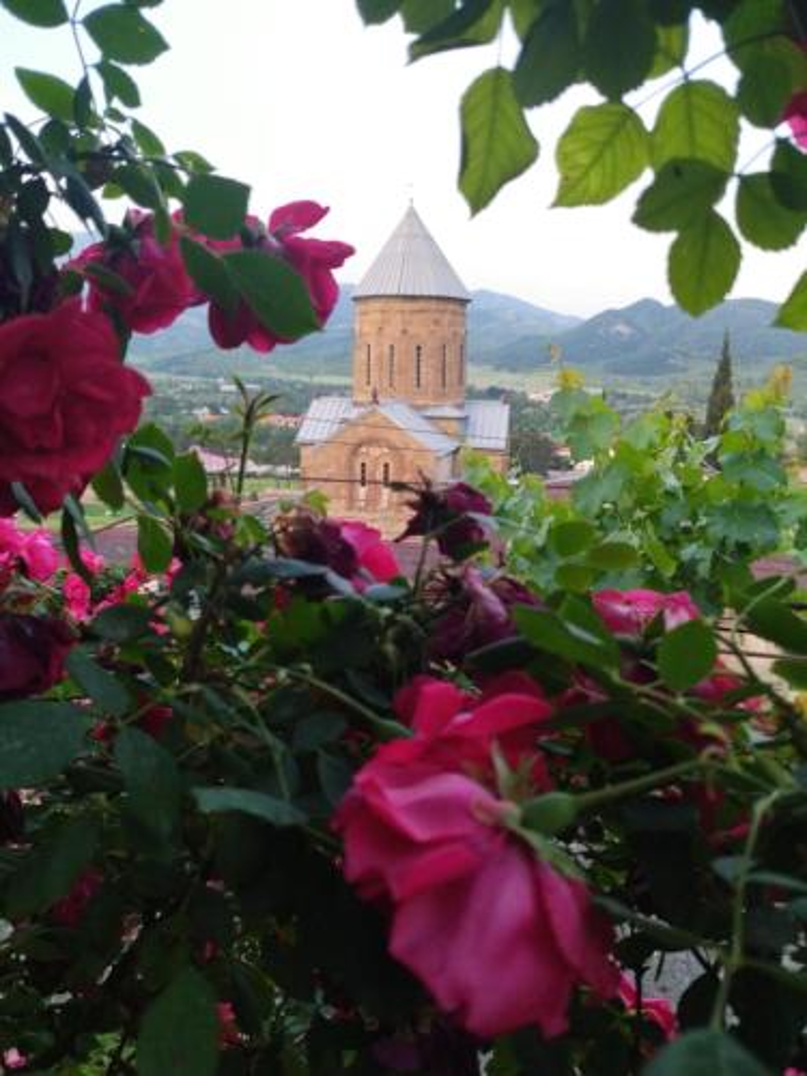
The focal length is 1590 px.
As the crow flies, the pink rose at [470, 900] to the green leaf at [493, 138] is 24cm.
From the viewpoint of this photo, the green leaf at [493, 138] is 51cm away.
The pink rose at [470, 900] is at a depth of 44cm.
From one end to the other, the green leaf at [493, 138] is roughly 5cm.
